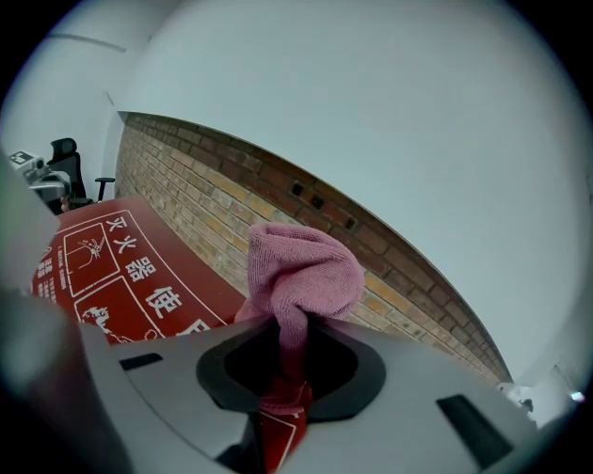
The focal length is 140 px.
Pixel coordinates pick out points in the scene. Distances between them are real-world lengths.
Going straight from pixel column 346, row 233 to pixel column 221, row 236 covers 494mm.
The camera is separated from pixel column 275, row 158 by 432mm.
From the viewpoint of this photo, pixel column 319, row 222 is 442mm away.
